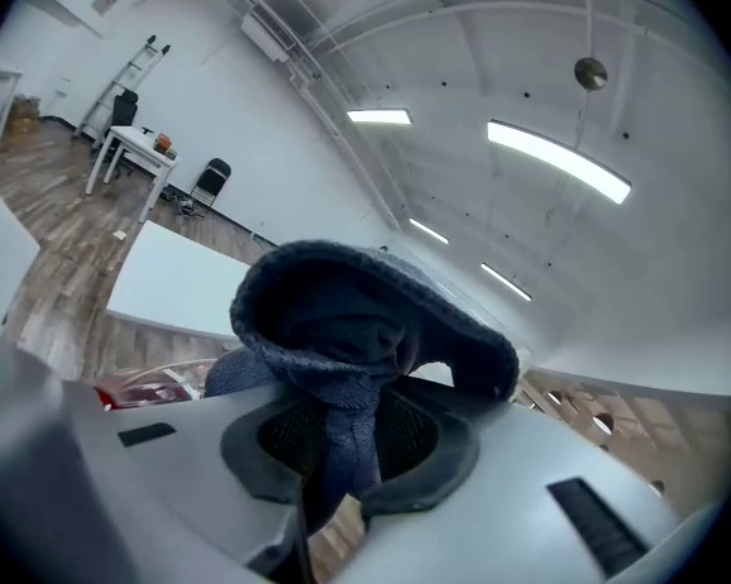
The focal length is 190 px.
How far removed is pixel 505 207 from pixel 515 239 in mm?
925

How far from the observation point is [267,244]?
4146 mm

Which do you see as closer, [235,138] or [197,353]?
[197,353]

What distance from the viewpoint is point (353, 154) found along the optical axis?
3.505 metres

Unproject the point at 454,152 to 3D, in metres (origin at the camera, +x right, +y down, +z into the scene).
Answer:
(1.621, -2.439, 2.742)

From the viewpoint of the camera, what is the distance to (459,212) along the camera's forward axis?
442.5 cm

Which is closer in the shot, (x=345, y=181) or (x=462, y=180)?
(x=462, y=180)

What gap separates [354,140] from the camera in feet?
11.037

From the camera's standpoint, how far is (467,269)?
4.904 m

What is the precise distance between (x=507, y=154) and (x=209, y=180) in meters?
4.957

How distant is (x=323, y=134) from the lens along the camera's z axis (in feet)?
10.434

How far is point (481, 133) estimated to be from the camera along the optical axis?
200.5 cm

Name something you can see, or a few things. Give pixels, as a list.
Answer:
- cloth (347, 338)

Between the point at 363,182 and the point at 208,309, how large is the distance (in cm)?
484.8

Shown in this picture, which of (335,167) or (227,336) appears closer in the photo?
(227,336)

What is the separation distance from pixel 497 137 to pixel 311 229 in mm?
4230

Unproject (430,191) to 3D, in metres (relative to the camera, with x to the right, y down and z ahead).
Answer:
(1.734, -2.601, 4.500)

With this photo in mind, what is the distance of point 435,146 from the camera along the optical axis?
2905 mm
